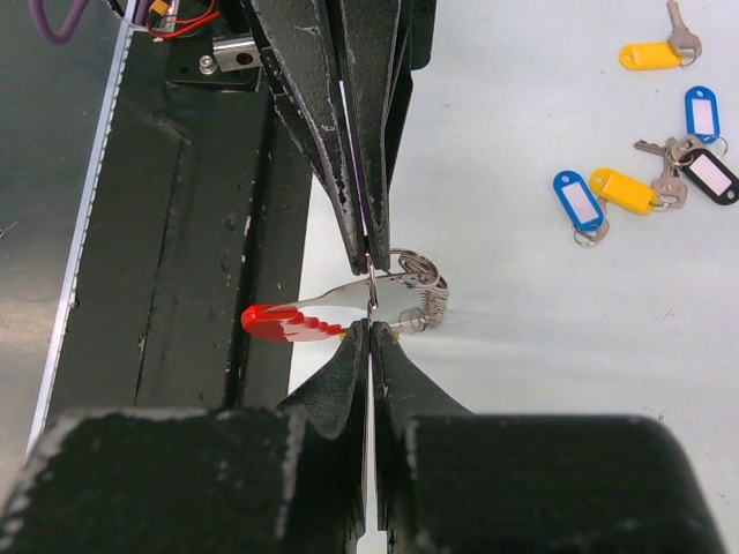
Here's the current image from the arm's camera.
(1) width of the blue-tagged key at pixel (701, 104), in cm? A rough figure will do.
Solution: 2 centimeters, roughly.
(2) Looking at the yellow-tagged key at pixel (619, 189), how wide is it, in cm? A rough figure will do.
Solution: Close to 2 centimeters.
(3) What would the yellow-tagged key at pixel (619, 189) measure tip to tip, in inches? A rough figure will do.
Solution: 2 inches, roughly.
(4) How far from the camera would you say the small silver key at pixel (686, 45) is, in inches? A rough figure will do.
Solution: The depth is 14 inches.
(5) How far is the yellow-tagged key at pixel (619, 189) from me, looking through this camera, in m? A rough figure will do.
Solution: The yellow-tagged key at pixel (619, 189) sits about 0.32 meters away.
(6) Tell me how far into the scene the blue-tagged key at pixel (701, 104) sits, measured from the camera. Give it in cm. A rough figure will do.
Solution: Close to 33 centimeters.
